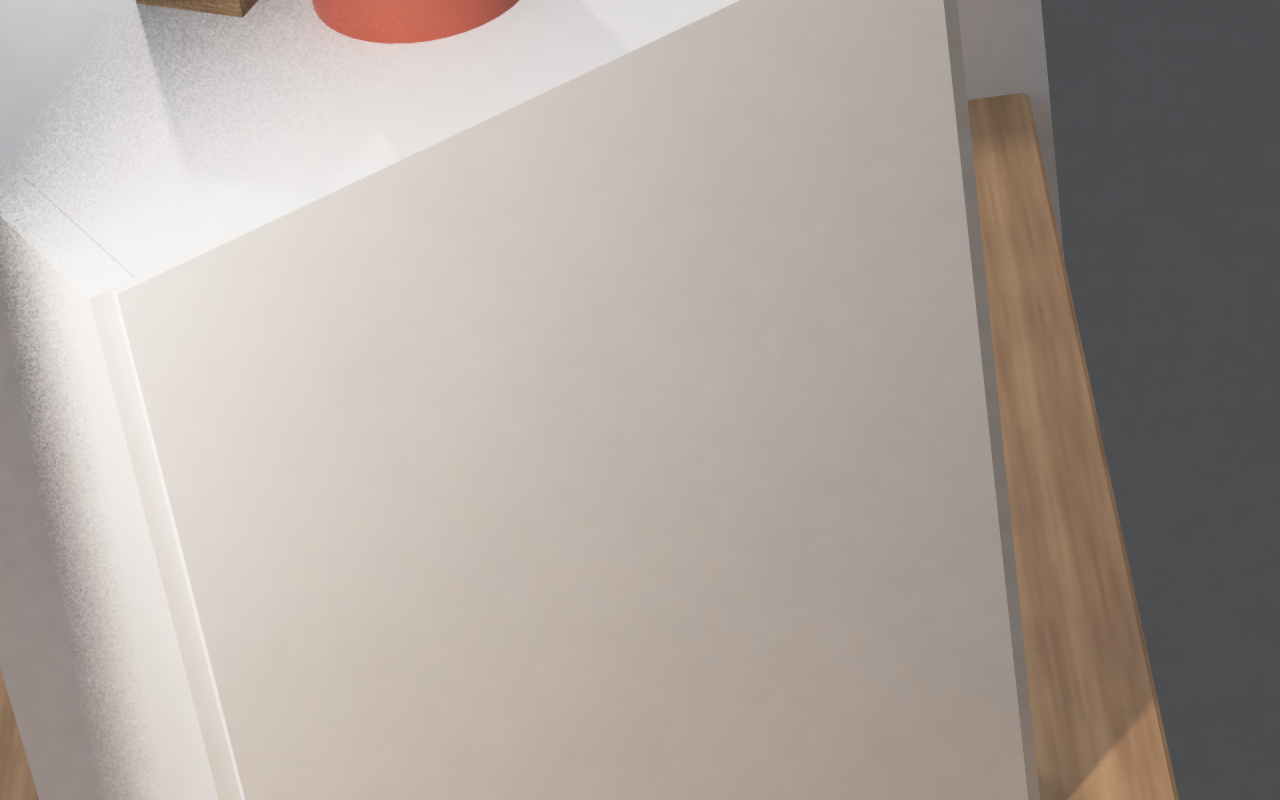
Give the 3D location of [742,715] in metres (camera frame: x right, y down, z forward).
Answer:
(0.037, 0.115, 1.560)

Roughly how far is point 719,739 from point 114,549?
259 mm

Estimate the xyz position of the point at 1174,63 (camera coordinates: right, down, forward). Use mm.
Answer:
(422, -266, 3386)

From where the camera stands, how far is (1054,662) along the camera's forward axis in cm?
176.9

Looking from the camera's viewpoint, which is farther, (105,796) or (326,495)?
(105,796)

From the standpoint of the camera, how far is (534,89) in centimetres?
137.7

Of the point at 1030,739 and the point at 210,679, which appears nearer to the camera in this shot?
the point at 210,679

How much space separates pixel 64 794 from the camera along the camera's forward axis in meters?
1.624

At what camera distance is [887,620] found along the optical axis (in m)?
1.580

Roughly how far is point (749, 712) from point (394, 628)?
0.570ft

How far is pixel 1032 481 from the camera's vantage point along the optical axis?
1.866 meters

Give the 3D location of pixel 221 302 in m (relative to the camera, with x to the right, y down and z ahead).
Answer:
(-0.131, -0.030, 1.339)

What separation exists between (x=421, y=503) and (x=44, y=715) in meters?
0.242

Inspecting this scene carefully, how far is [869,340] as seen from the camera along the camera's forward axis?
1.509 meters

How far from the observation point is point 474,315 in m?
1.400

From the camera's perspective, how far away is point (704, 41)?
1403 mm

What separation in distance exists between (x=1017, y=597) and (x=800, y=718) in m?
0.103

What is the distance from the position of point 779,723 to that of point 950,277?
0.181 m

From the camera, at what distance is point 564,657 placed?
1.495 meters

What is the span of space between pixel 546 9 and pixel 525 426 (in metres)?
0.139
